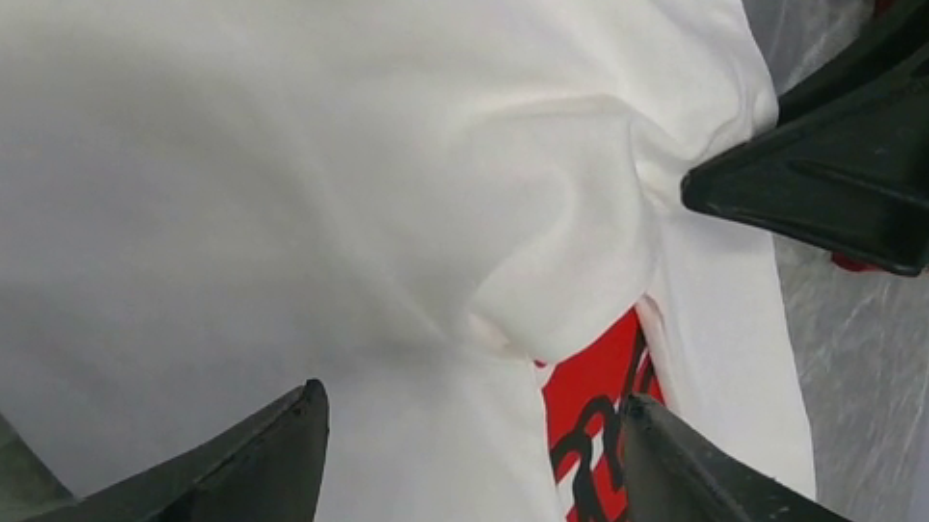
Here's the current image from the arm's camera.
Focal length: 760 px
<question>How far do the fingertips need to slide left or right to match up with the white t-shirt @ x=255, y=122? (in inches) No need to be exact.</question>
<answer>left 2 inches</answer>
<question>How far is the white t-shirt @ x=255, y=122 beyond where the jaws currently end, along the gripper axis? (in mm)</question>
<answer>around 62 millimeters</answer>
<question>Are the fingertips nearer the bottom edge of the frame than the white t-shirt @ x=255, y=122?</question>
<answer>yes</answer>
